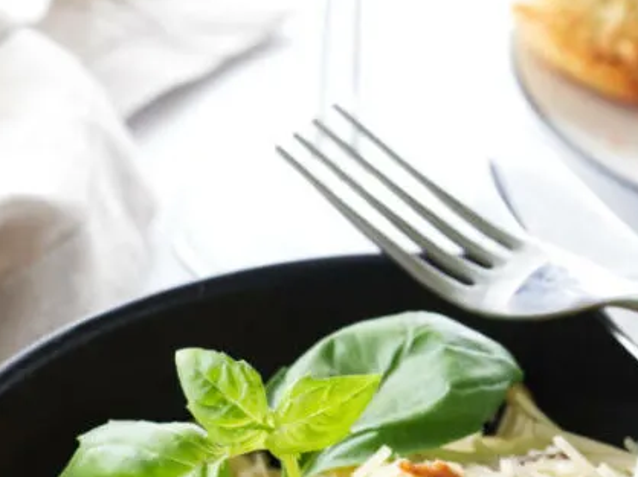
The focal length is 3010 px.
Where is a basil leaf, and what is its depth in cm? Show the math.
Position in the image: (411, 384)
Edges: (273, 403), (521, 371)
Size in pixels = √((521 - 273)² + (403 - 371)²) = 250 px
Real size ≈ 5.3 cm
Depth = focal length · real size / size in pixels = 3010 · 5.3 / 250 = 63.8 cm
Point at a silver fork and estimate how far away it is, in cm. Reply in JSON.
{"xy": [527, 261], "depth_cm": 69.0}
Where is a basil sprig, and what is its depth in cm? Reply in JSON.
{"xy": [298, 419], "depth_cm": 62.0}
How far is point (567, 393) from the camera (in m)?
0.689
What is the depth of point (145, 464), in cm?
60.9
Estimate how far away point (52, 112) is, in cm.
77.8
